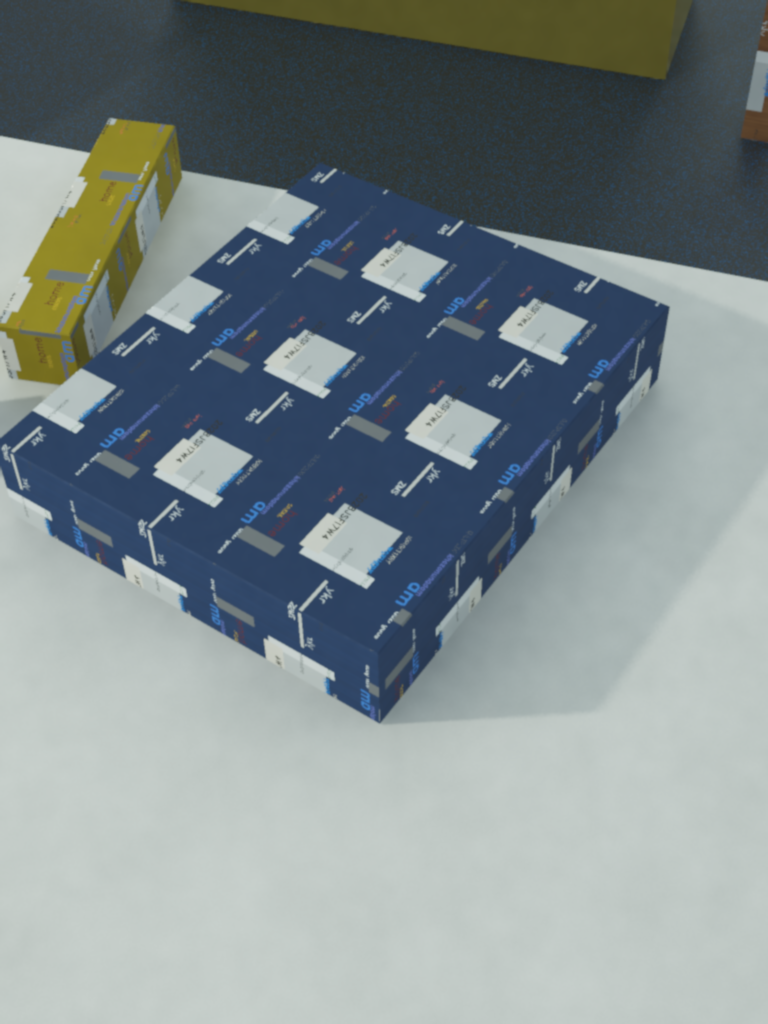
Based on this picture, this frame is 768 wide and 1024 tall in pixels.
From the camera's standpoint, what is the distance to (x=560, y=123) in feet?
7.848

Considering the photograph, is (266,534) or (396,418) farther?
(396,418)

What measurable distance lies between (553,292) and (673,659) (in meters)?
0.210

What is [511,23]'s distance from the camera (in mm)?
2472

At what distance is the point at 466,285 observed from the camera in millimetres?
807

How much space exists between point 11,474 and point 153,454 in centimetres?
7.5

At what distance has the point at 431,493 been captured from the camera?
0.711 meters

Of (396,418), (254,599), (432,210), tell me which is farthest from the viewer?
(432,210)

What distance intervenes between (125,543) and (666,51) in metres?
1.941

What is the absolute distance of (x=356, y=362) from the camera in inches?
30.29

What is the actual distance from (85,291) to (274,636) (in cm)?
24.8

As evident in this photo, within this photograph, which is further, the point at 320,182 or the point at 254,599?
the point at 320,182

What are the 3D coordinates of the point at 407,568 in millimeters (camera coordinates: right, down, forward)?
(10, 25, 682)

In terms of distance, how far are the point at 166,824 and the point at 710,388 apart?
37.9 cm

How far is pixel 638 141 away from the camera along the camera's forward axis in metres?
2.359

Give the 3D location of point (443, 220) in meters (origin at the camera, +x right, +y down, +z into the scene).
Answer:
(0.033, -0.161, 0.843)

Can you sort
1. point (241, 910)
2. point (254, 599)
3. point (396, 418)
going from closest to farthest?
point (241, 910), point (254, 599), point (396, 418)

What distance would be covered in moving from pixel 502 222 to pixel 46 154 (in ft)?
4.359

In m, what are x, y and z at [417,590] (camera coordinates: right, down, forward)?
(0.015, 0.035, 0.673)

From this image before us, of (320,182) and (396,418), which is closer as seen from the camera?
(396,418)

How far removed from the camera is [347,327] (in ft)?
2.580

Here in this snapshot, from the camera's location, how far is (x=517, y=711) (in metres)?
0.695

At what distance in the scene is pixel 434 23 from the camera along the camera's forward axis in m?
2.516
